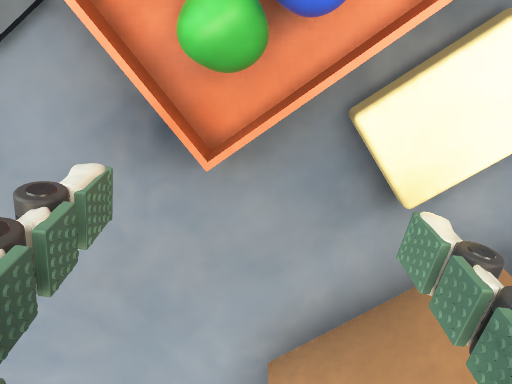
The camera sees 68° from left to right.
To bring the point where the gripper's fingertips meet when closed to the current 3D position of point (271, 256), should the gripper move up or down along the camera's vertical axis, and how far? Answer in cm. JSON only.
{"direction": "down", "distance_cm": 2.5}

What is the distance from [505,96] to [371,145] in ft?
0.180

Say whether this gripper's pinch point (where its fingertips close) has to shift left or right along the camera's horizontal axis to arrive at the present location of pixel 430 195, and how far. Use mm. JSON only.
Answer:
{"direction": "right", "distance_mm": 76}

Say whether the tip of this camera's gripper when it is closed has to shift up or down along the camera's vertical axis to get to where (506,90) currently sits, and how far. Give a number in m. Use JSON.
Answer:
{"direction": "up", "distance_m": 0.049}

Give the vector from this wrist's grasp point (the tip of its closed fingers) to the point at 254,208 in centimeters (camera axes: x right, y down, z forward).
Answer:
(-0.3, -0.1, 3.8)

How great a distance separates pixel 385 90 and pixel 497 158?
58 mm

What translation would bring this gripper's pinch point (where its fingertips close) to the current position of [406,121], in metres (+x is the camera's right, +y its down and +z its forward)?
(0.059, -0.038, 0.006)

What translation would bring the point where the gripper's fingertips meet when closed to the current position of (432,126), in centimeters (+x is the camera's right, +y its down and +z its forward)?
(7.0, -3.6, 0.7)

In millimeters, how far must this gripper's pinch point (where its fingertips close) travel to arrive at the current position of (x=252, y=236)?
47

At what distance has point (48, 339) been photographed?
223mm

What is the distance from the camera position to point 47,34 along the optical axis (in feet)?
0.503

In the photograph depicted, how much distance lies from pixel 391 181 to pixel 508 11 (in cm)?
7.8

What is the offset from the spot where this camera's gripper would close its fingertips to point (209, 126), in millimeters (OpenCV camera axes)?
(-23, -38, 17)

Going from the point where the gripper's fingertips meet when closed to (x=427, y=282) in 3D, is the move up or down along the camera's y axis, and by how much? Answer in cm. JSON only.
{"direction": "down", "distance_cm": 2.4}

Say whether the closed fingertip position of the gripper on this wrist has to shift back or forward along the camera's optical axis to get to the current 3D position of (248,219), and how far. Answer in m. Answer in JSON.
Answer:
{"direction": "forward", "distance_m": 0.040}

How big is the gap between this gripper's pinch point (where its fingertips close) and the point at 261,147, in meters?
0.038

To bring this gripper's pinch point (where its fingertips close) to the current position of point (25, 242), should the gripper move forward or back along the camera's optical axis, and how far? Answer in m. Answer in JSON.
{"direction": "back", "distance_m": 0.053}

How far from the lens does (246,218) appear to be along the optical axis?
0.190 metres

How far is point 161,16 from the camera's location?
5.84 inches

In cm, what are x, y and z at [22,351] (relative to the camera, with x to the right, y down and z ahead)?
(-14.0, 9.6, 22.7)
